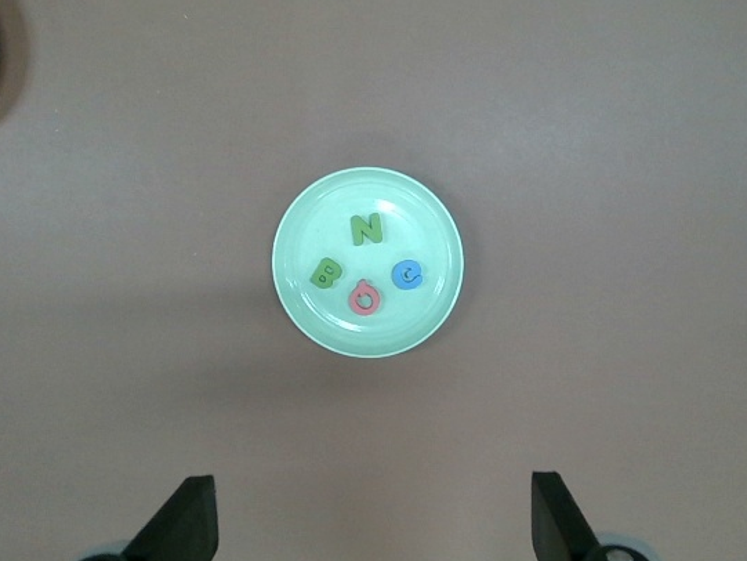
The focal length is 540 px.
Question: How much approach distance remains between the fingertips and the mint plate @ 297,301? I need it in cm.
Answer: 40.6 centimeters

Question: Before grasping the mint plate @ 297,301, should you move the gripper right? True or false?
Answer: false

